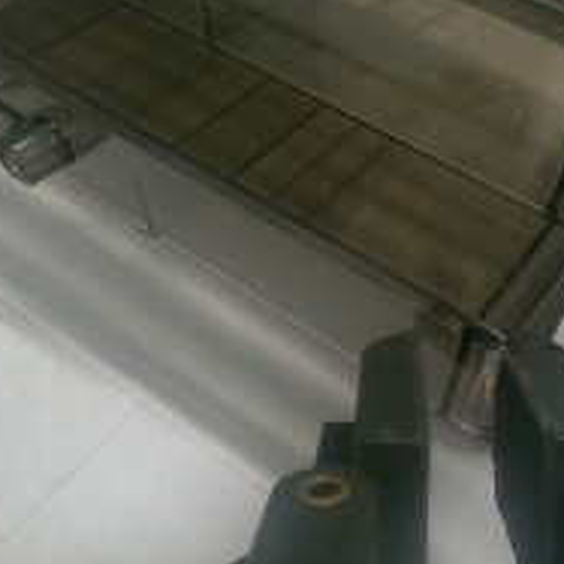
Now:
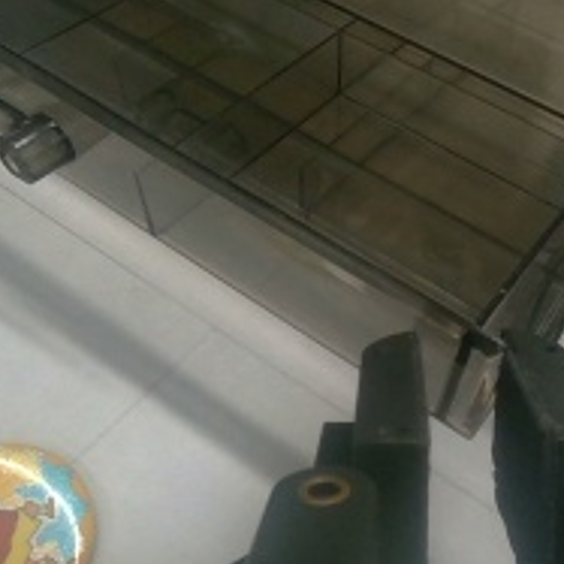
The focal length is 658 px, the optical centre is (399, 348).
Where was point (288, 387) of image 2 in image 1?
[218, 471]
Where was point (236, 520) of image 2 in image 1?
out of view
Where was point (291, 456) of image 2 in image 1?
[217, 553]
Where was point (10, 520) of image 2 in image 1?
out of view
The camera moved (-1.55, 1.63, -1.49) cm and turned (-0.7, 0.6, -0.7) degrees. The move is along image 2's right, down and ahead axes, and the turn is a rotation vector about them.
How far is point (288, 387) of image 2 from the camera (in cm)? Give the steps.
In image 1: (218, 471)
Lens distortion: small
Without the rotation = (218, 471) rotated by (0.7, -0.6, 0.7) degrees = (210, 461)
Parallax in x = 210 - 288 = -78 px
Pixels from centre = 210 - 399 = -189 px
Depth = (focal length · move right - pixels from centre · move ahead) / parallax = (658 · (-1.55) - (-189) · (-1.49)) / (-78) = (-1019.9 - 281.61) / (-78) = -1301.51 / (-78) = 16.7 cm
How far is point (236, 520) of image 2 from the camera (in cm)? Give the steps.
In image 1: out of view, so can't triangulate
Estimated depth ≈ 14.8 cm
